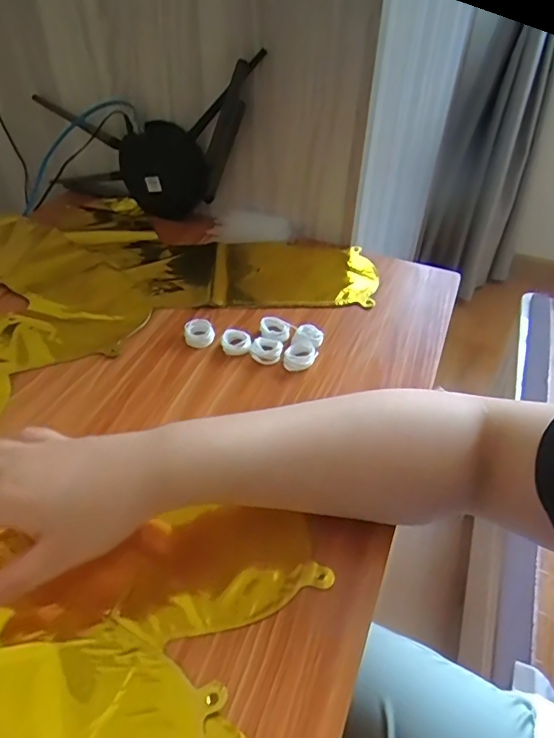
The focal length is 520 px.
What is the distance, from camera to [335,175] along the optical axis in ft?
1.970

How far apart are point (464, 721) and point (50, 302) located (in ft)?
1.809

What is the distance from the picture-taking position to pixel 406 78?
0.762m

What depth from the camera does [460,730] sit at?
43.9 centimetres

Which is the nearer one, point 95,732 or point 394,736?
point 95,732

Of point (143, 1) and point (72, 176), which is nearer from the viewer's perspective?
point (143, 1)

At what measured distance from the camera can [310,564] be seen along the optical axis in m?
0.346

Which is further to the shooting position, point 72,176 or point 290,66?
point 72,176

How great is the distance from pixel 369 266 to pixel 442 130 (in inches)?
36.45

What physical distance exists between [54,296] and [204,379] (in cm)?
21.0

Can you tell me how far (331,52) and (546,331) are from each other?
2.429ft

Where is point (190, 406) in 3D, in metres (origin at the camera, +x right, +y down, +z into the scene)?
(-0.075, 0.033, 0.451)

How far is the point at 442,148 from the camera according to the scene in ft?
4.629

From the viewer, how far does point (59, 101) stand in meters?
0.678

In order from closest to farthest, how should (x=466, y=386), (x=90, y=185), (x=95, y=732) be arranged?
1. (x=95, y=732)
2. (x=90, y=185)
3. (x=466, y=386)

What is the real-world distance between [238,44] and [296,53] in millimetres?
64

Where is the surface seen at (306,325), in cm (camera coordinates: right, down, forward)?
(3.0, -4.3, 51.5)

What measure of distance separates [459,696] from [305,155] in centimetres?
56.4

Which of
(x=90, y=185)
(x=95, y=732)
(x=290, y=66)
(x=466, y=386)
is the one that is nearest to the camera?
(x=95, y=732)

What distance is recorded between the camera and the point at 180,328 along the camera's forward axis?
51.6cm

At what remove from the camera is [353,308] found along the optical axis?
55.6 centimetres

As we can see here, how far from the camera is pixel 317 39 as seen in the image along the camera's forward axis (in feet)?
1.697

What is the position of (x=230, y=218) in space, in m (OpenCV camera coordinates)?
(-0.058, -0.190, 0.658)
